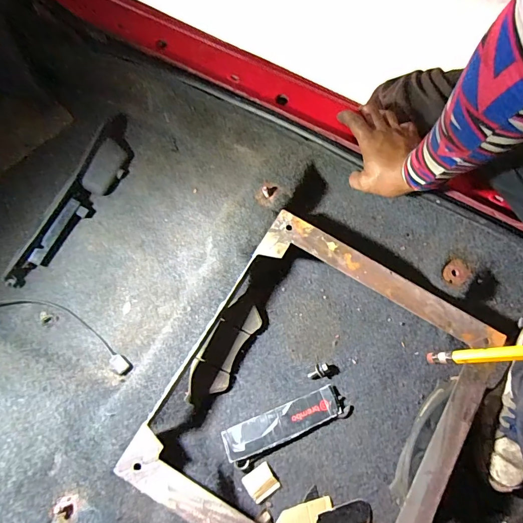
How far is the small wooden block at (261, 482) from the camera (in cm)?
51.5
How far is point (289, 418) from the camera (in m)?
0.526
